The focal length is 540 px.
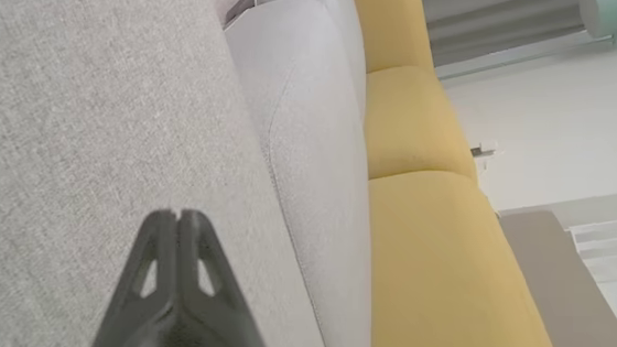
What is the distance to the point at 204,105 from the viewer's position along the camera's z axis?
30.0 cm

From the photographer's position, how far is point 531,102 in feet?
9.600

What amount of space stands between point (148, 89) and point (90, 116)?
0.052 metres

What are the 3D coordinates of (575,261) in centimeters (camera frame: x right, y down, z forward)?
(75.2, 25.7, 175.9)

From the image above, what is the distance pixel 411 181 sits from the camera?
5.782 ft

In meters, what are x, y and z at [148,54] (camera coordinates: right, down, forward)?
(-0.072, -0.055, 0.237)

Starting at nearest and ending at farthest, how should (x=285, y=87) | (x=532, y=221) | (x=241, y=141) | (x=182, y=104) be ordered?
(x=182, y=104), (x=241, y=141), (x=285, y=87), (x=532, y=221)

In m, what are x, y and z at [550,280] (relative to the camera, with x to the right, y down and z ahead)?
(0.665, 0.304, 1.706)

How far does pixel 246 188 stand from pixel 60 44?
184 millimetres

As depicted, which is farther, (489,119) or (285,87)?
(489,119)

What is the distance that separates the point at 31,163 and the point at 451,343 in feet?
3.470

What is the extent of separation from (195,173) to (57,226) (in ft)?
0.364

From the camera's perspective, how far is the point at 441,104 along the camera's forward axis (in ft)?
7.668

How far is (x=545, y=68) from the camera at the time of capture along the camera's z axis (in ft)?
10.875

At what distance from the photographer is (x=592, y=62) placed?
10.598 feet

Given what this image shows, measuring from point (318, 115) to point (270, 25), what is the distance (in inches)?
15.80

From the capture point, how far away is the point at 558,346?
1467 millimetres

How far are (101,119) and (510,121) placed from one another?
2757 mm

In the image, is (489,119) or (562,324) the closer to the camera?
(562,324)

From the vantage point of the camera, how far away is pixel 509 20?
145.52 inches

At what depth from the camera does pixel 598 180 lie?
7.008 feet

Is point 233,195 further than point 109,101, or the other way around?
point 233,195

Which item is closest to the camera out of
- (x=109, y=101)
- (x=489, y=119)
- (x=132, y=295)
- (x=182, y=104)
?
(x=132, y=295)
